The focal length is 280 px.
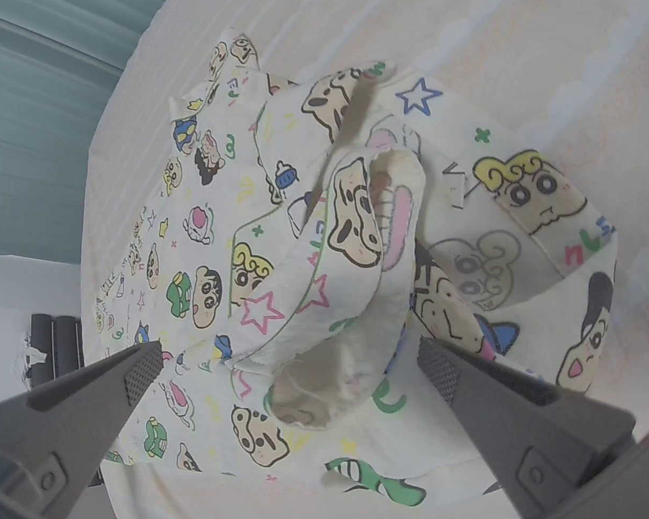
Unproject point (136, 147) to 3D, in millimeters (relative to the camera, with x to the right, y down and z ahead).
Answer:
(-367, -210, 431)

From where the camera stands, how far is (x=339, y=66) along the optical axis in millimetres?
169

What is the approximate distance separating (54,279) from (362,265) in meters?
2.484

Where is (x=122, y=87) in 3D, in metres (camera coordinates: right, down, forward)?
(-0.728, -0.606, 0.705)

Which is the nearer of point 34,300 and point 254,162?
point 254,162

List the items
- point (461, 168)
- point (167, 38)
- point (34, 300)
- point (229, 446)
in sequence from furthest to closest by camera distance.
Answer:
point (34, 300) > point (167, 38) > point (229, 446) > point (461, 168)

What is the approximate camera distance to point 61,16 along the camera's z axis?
21.95 inches

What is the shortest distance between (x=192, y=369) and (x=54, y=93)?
165.0 cm

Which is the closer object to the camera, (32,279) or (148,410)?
(148,410)

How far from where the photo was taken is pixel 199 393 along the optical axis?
0.203 m

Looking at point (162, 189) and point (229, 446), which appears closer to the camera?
point (229, 446)

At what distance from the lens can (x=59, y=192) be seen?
1289 millimetres

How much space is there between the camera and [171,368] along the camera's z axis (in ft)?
0.773

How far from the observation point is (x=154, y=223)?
30.5 centimetres

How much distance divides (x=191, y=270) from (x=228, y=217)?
0.078 meters

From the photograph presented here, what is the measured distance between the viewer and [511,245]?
10.8cm

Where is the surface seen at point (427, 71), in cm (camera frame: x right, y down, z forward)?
(6.4, -10.5, 13.4)

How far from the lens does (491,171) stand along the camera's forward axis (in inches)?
4.51

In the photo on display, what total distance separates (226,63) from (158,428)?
0.401 m

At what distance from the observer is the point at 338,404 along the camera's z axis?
13.0 cm

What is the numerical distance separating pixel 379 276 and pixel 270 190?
11.4 cm

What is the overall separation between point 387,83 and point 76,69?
160.2 centimetres

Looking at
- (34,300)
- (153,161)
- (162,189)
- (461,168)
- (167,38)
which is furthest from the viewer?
(34,300)
